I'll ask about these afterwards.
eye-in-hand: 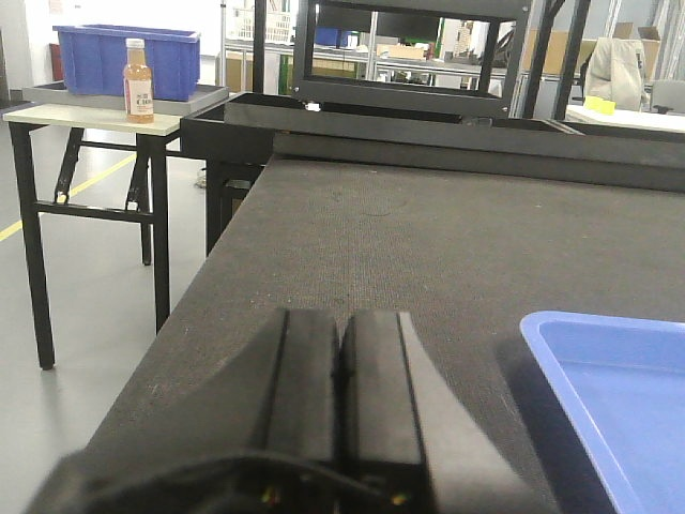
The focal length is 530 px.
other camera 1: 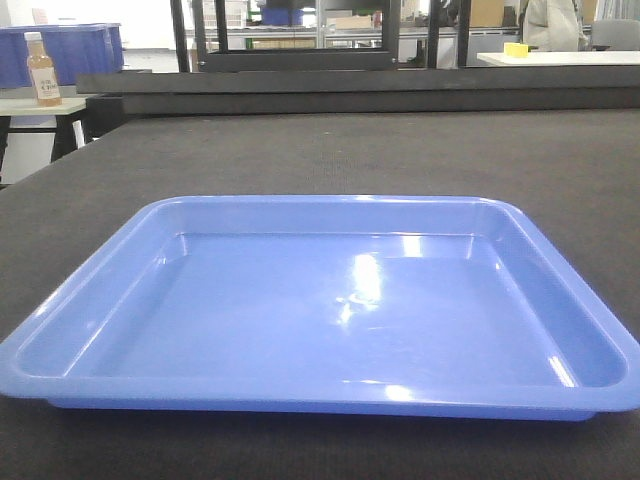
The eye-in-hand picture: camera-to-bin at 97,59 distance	1.29 metres
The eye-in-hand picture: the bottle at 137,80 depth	1.19 metres
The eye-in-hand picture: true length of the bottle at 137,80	0.18 metres
